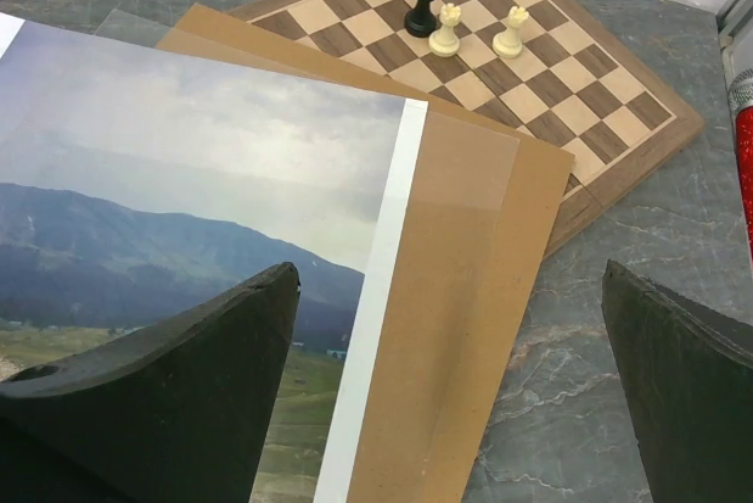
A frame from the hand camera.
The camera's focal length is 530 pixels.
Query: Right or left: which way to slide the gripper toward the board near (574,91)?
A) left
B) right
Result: B
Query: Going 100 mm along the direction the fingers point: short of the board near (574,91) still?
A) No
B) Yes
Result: B
